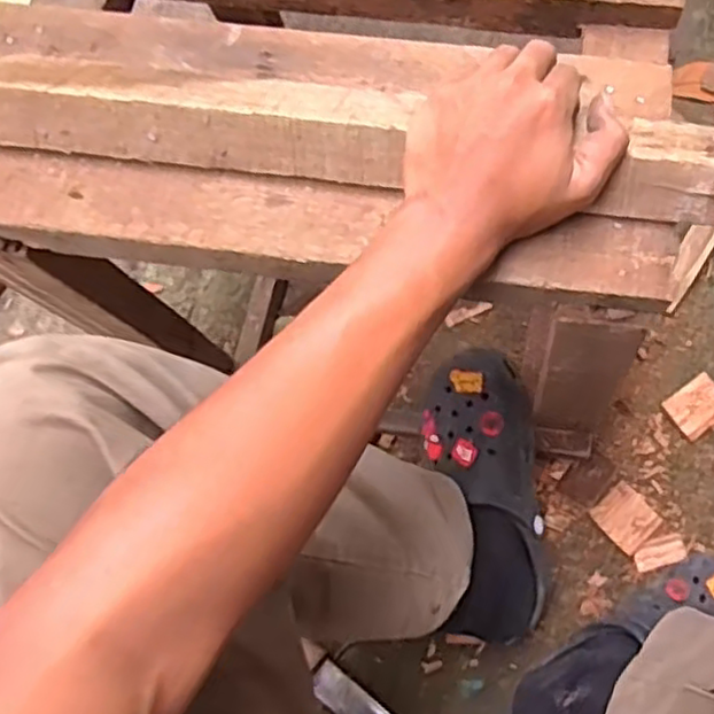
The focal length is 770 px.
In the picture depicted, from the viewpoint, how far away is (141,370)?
404 millimetres

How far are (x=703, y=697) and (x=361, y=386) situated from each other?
0.390 m

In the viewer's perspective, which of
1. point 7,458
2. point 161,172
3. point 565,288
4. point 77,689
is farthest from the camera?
point 161,172

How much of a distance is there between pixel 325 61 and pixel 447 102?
13.8 centimetres

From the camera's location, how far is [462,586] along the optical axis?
570mm

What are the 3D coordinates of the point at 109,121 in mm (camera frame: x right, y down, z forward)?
(-141, -139, 464)

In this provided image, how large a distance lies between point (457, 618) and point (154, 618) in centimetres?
40.2

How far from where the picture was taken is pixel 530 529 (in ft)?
2.202

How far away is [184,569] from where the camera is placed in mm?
283

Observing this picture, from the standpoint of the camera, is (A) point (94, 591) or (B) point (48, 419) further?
(B) point (48, 419)

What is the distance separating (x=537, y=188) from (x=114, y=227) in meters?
0.250

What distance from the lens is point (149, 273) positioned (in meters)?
0.964

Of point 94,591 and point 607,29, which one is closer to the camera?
point 94,591

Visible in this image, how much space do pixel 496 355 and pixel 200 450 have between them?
1.407 ft

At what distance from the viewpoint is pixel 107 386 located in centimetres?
38.3

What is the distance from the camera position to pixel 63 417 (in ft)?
1.170

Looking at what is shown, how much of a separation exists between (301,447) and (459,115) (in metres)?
0.190

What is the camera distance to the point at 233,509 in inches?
11.55

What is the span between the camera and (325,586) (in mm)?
492

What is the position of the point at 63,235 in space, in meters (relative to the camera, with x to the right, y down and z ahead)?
(-0.170, -0.074, 0.482)

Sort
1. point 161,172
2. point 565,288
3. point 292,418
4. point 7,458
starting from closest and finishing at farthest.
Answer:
point 292,418, point 7,458, point 565,288, point 161,172

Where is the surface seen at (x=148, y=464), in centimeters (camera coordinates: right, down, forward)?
(-7.7, 3.9, 31.3)
